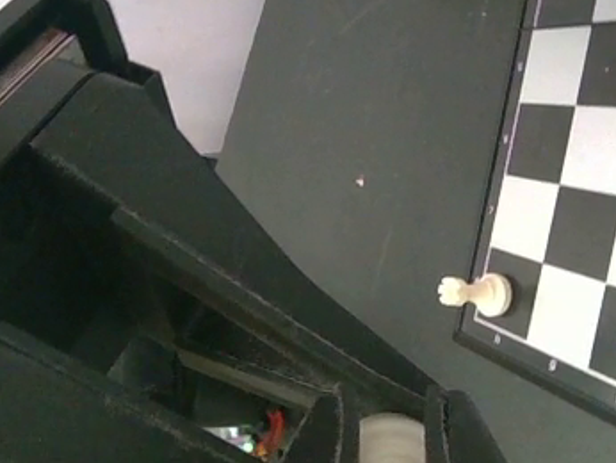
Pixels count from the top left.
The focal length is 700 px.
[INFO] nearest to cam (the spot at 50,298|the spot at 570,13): the spot at 50,298
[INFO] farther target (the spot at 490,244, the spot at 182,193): the spot at 490,244
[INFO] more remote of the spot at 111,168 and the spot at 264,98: the spot at 264,98
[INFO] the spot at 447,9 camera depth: 37 centimeters
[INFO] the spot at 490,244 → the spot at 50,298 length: 22 centimeters
